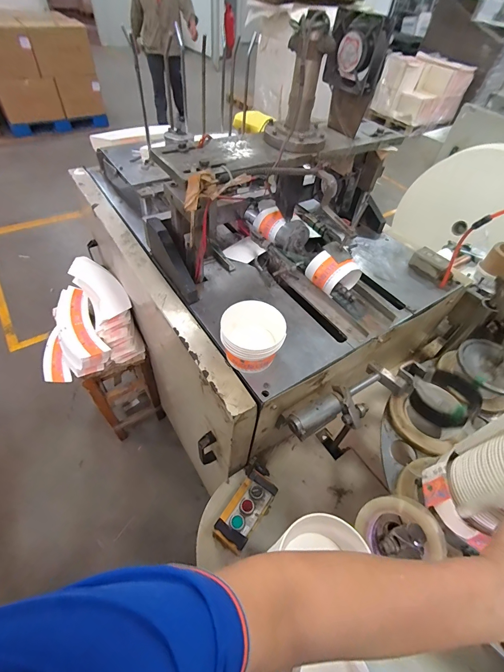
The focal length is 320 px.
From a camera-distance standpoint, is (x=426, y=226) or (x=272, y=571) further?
(x=426, y=226)

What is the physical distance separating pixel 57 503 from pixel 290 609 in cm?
137.1

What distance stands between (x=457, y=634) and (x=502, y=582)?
0.205ft

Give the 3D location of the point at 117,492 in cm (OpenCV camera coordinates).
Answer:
(-57.9, 67.1, 136.3)

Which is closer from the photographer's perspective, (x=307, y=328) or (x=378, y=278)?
(x=307, y=328)

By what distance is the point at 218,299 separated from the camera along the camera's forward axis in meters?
0.730

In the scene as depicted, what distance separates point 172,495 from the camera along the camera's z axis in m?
1.380

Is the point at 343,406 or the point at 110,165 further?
the point at 110,165

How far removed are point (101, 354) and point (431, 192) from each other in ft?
7.747

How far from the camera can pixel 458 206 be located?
2.143m

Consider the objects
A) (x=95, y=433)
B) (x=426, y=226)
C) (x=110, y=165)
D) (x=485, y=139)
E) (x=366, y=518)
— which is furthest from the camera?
(x=426, y=226)

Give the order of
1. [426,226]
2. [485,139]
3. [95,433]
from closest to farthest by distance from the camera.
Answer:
[95,433]
[485,139]
[426,226]

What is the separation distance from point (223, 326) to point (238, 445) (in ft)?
0.853

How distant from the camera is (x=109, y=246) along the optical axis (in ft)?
3.963

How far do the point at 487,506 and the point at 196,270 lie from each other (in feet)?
2.108

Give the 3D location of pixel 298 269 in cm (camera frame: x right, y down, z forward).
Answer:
(11.5, -16.3, 78.0)

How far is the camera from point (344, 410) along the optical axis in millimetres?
668

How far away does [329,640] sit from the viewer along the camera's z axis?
271 mm

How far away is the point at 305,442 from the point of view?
2.751ft

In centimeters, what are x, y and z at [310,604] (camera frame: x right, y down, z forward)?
(5.1, 23.2, 27.5)

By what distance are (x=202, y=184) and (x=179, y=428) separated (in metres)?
1.171

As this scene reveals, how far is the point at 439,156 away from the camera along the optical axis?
86.75 inches

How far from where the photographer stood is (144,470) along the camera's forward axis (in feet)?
4.717
